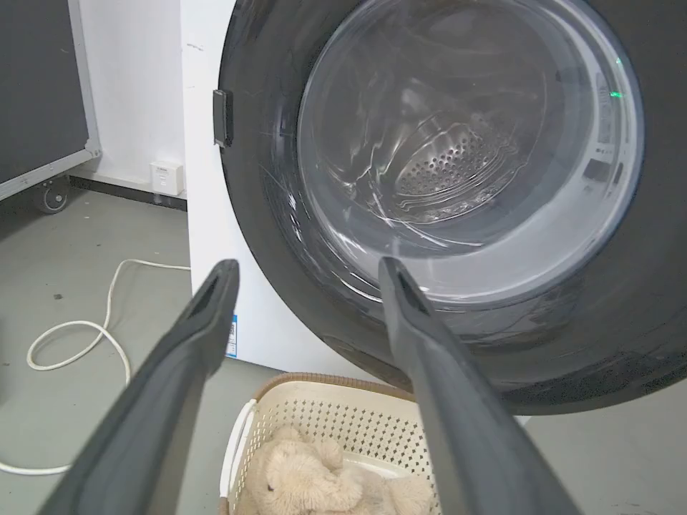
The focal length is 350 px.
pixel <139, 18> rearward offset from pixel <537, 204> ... 40.4 cm
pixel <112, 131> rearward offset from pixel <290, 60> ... 65.8 cm
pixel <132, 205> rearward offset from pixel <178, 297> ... 32.1 cm
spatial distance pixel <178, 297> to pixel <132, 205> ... 52.6 cm
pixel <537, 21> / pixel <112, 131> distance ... 114.8 cm
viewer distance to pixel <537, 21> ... 34.3 cm
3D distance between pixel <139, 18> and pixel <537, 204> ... 104.0 cm
